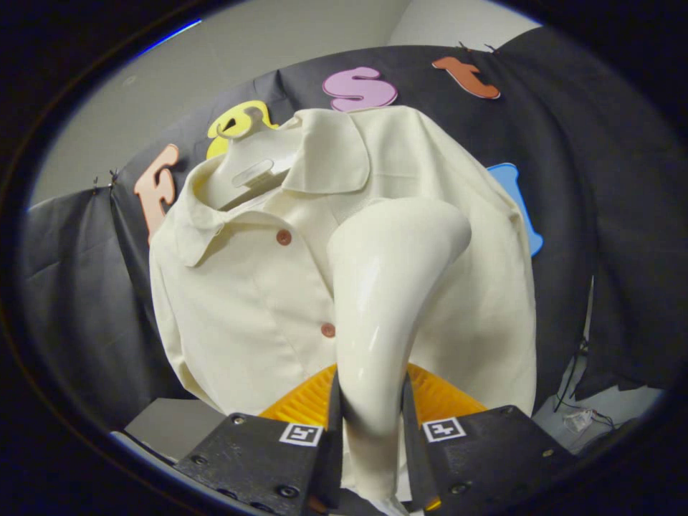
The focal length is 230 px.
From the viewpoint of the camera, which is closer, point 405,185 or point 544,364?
point 405,185

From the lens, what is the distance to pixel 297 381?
7.77 inches

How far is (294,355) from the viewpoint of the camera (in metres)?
0.199

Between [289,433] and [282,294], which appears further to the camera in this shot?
[282,294]

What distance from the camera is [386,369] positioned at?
96 mm

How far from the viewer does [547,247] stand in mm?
452

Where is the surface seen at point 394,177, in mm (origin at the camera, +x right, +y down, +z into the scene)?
(46, -89, 209)

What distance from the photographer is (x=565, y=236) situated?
41.4cm

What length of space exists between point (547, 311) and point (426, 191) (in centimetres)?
59.7

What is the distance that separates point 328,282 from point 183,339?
20.0 centimetres

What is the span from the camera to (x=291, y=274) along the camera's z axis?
20.0 centimetres

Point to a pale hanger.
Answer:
(251, 172)

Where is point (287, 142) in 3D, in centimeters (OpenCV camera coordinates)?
(-7.0, -15.3, 23.6)

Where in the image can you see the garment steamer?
[382,308]

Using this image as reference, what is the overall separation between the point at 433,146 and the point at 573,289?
649mm

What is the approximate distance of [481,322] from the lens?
0.187 m

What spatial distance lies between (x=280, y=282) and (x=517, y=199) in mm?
606

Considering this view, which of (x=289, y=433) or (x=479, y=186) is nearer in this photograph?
(x=289, y=433)

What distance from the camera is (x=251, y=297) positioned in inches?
8.04

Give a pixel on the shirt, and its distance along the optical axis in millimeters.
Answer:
[301,287], 198 millimeters
